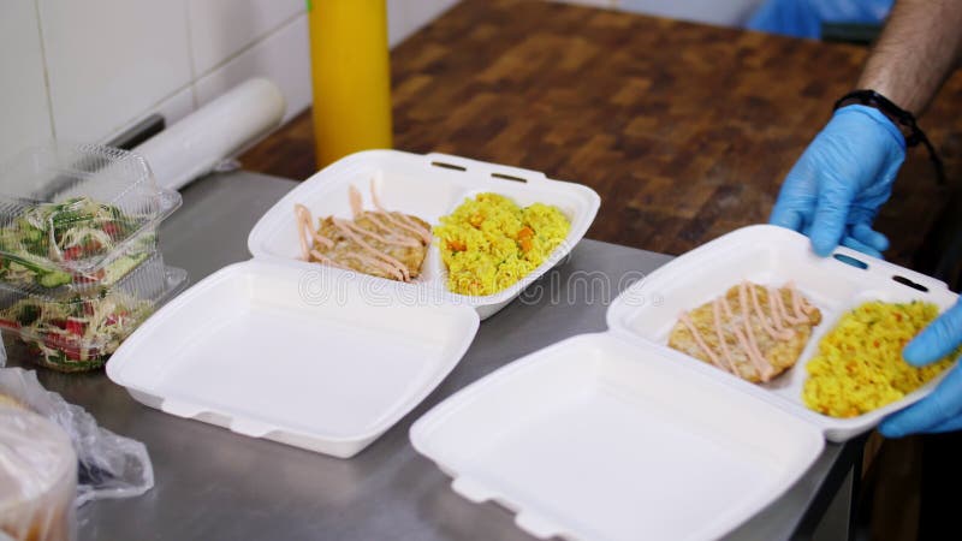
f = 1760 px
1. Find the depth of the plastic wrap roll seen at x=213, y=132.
168.7 cm.
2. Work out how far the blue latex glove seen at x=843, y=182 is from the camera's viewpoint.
154.6 cm.
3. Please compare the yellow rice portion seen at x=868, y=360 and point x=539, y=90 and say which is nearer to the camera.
The yellow rice portion seen at x=868, y=360.
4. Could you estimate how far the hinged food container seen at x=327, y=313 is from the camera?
145.2 cm.
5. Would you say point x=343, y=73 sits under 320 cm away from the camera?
Yes.
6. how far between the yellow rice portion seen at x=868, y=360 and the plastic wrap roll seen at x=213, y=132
67.2 cm.
